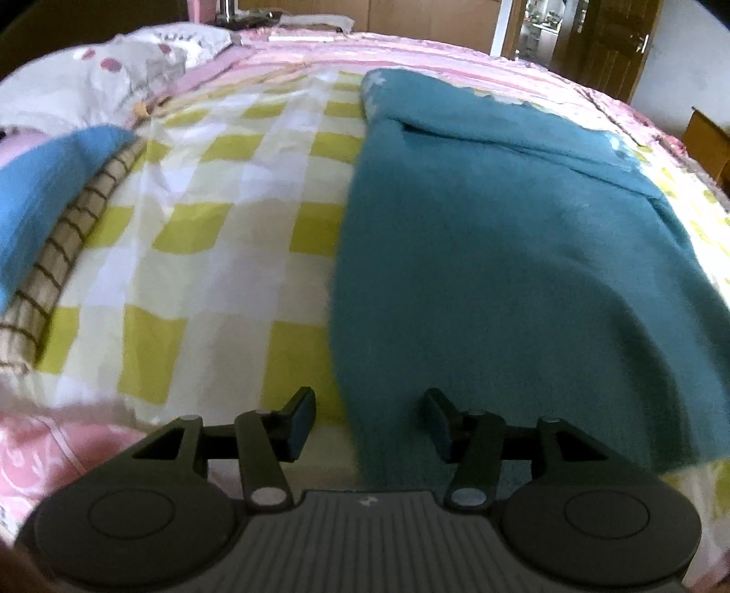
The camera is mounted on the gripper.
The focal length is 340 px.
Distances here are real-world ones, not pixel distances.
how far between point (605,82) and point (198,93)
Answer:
around 119.3 in
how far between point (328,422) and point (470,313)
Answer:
around 3.8 in
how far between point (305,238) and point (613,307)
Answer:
around 8.6 in
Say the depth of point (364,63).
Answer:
around 23.6 in
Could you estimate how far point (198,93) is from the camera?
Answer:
around 17.2 in
